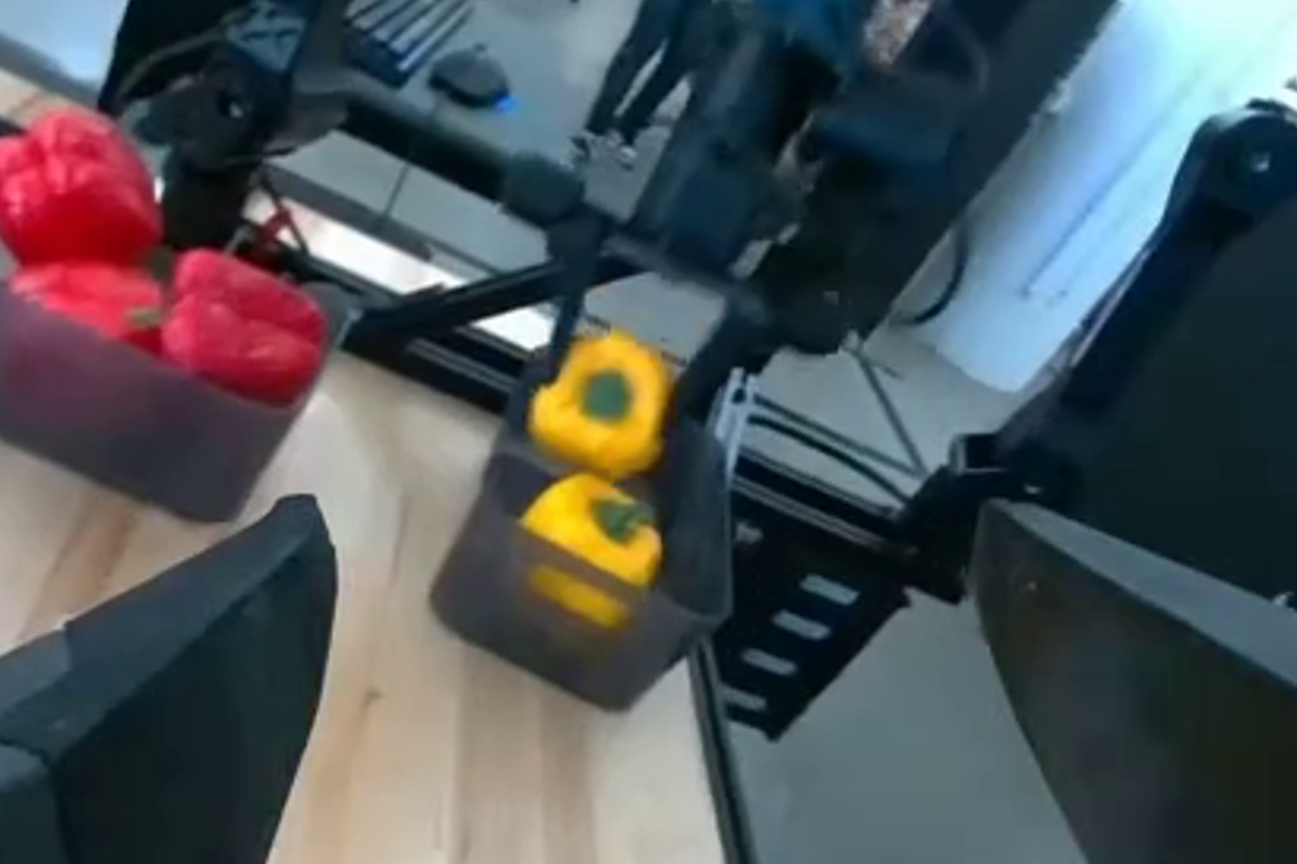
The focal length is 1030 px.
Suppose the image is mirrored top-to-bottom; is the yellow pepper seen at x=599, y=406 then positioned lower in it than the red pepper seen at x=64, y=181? no
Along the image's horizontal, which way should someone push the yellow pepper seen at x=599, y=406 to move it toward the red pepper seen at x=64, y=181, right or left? left
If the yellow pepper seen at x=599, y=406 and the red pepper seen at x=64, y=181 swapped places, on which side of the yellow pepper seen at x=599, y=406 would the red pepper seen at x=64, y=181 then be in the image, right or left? right
